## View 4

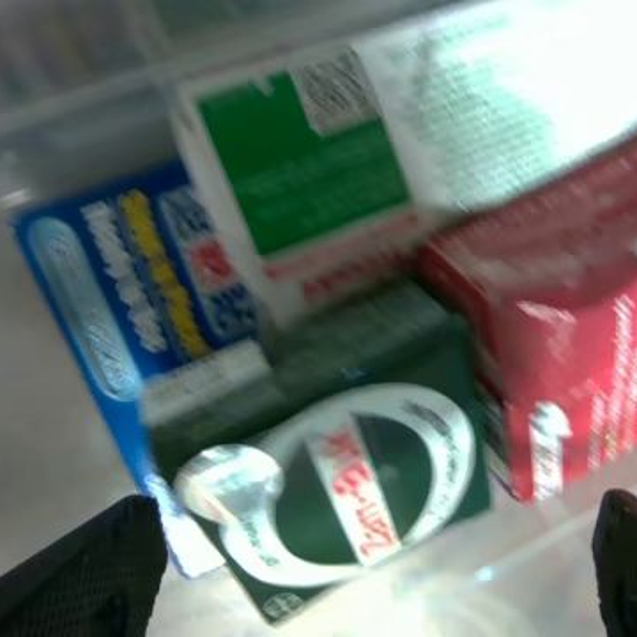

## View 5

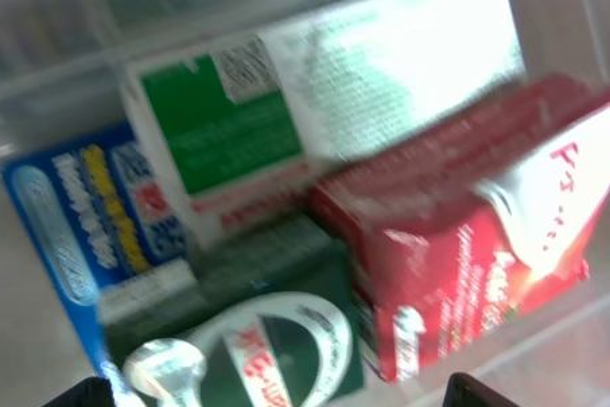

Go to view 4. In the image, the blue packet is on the left.
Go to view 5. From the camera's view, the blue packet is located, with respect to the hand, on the left.
